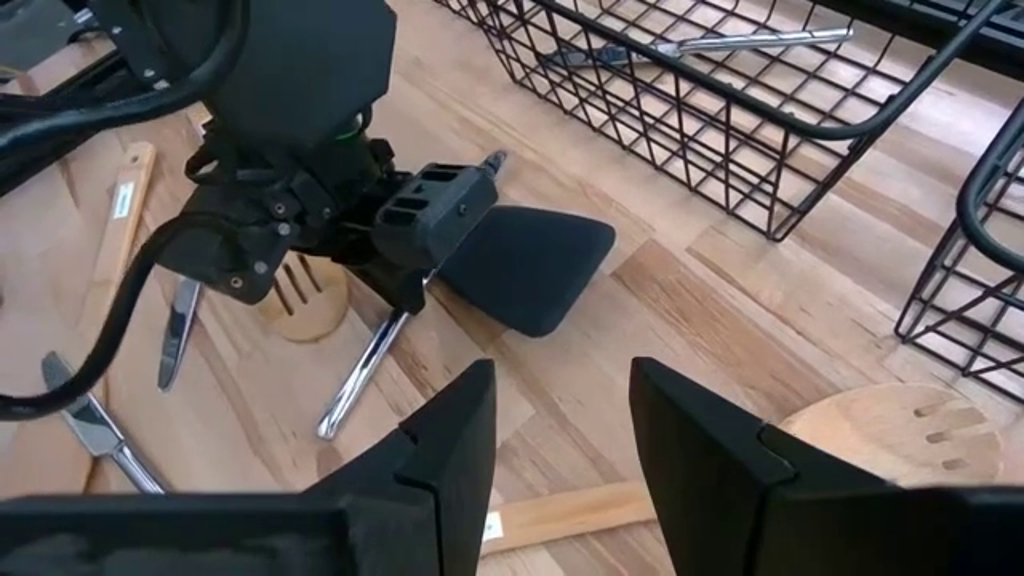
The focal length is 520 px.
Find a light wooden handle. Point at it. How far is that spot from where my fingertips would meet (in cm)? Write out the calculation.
Where the fingertips would meet: pixel (574, 375), depth: about 10.9 cm
Light wooden handle: pixel (528, 522), depth: about 25.8 cm
Ahead = object depth - fingertip depth = 25.8 - 10.9 = 14.9 cm
Right of the fingertips: about -0.8 cm
Down from the fingertips: about 9.8 cm
Total distance = sqrt(ahead^2 + right^2 + down^2) = sqrt(14.9^2 + (-0.8)^2 + 9.8^2) = 17.9 cm
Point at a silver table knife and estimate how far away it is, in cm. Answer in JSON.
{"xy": [87, 418], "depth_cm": 33.6}
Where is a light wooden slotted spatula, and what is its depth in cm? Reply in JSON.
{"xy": [304, 306], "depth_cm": 34.5}
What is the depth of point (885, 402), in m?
0.25
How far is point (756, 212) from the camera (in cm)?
32.1
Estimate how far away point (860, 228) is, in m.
0.30
